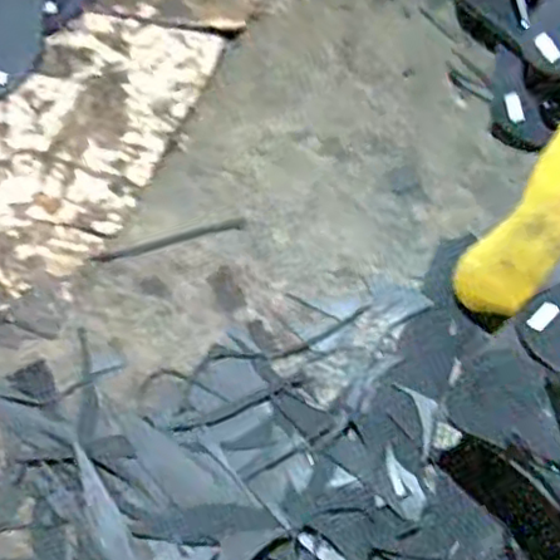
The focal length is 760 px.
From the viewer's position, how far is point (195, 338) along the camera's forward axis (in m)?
0.756

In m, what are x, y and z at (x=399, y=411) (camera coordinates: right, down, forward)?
(0.109, 0.119, 0.669)

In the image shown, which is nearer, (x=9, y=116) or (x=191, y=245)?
(x=191, y=245)

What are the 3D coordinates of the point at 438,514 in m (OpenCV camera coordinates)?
(0.133, 0.197, 0.608)

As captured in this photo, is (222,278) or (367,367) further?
(222,278)

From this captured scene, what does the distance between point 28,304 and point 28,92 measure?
274mm

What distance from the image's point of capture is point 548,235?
628 mm

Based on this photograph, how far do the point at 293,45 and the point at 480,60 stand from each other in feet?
0.715

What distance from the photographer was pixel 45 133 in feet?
2.952

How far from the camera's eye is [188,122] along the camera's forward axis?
88.3cm

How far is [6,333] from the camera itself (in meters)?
0.785

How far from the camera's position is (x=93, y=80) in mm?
931

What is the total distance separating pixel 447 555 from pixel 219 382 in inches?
10.46

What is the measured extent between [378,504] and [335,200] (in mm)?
330

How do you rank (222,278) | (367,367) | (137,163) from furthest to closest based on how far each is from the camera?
(137,163) → (222,278) → (367,367)

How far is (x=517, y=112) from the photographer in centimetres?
76.3

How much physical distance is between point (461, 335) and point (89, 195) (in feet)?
1.380

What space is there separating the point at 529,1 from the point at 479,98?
0.348 feet

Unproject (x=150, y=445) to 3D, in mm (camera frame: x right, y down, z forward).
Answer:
(-115, 151, 702)

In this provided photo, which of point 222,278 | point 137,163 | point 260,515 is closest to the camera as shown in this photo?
point 260,515

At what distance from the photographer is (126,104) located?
906 mm

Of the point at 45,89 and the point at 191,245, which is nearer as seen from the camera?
the point at 191,245

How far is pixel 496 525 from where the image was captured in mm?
591
